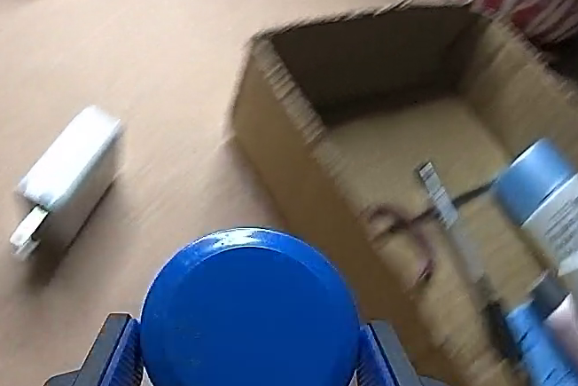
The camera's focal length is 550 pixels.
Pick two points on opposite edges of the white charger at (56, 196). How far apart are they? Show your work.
True size ≈ 7.2 cm
Edges: (18, 254), (112, 115)
Size in the image = √((112 − 18)² + (254 − 115)²) = 168 px
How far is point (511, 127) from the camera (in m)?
0.31
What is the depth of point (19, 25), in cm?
30.1
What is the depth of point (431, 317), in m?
0.17
